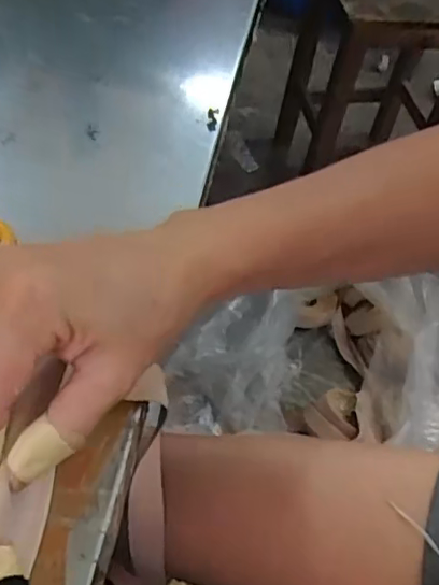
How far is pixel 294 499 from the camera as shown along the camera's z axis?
16.64 inches

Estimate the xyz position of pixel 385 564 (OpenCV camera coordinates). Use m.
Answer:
(0.109, 0.178, 0.394)

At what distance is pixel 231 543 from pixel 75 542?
17.9 centimetres

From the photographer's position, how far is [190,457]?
449 mm

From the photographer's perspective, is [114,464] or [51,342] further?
[114,464]

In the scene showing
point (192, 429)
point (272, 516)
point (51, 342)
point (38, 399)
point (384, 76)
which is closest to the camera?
point (51, 342)

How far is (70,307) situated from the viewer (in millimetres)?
230

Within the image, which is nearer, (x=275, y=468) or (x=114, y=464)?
(x=114, y=464)

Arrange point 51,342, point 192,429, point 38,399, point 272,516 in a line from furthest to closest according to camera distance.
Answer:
point 192,429
point 272,516
point 38,399
point 51,342

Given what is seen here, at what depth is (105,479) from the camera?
0.935ft

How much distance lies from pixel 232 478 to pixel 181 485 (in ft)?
0.122

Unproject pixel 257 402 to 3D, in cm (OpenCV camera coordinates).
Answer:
(6.7, 19.5, 107.4)

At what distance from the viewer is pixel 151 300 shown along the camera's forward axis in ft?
0.810

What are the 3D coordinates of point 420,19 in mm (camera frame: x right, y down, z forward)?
(364, -492, 1144)

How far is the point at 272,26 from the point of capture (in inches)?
69.19

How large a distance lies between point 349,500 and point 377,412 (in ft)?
2.087

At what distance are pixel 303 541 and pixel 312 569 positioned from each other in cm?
1.8

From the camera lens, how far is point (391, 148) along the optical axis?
1.047ft

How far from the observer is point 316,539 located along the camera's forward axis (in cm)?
40.6

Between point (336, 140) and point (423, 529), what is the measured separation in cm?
129.4

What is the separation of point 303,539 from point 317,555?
0.013 meters

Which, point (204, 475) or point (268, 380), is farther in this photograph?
point (268, 380)

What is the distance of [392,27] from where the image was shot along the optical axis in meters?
1.112
